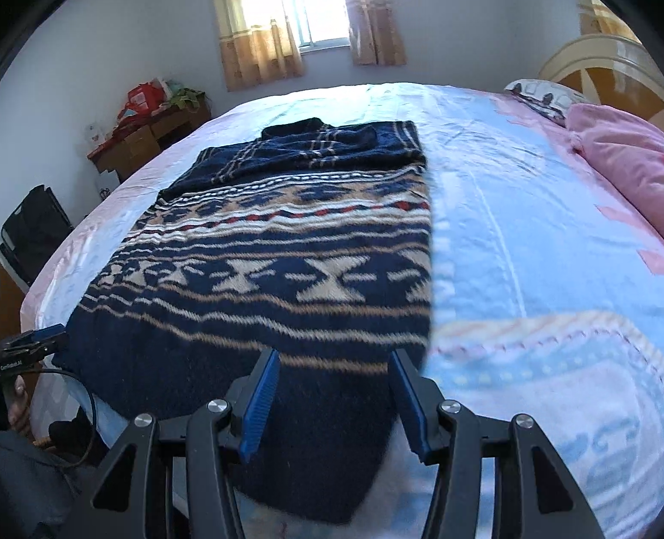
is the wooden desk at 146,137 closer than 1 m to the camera Nope
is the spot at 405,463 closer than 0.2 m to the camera Yep
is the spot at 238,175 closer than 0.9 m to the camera Yep
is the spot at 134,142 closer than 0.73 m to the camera Nope
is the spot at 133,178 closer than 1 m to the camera Yep
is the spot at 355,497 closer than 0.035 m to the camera Nope
